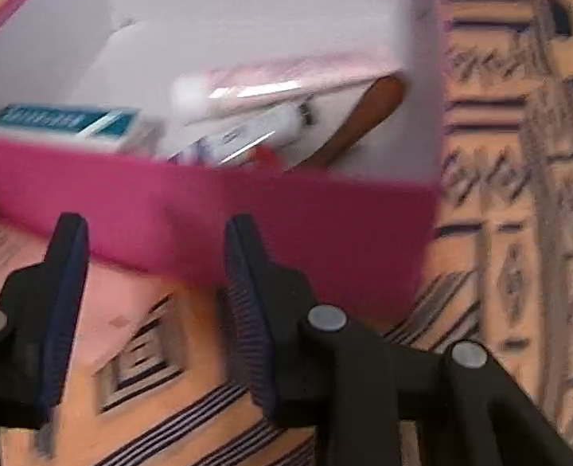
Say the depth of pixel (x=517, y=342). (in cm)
The camera is 21.1 cm from pixel (x=517, y=342).

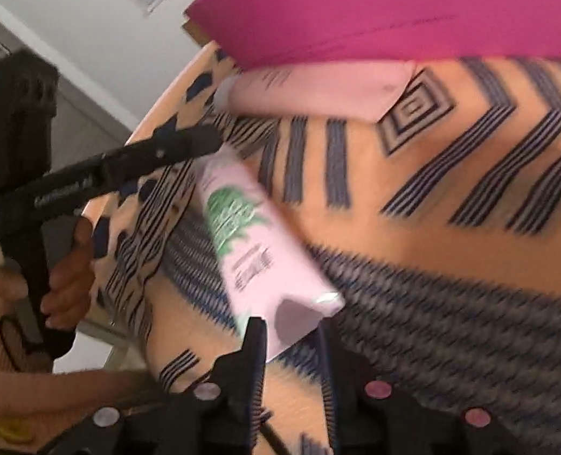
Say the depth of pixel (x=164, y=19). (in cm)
The camera is 65.0 cm from pixel (x=164, y=19).

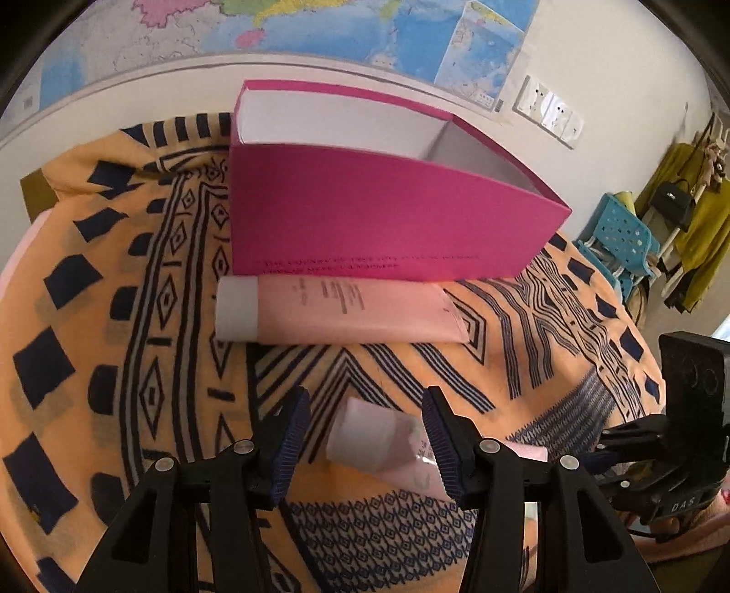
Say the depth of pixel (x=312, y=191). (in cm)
The camera is 12.5 cm from pixel (x=312, y=191).

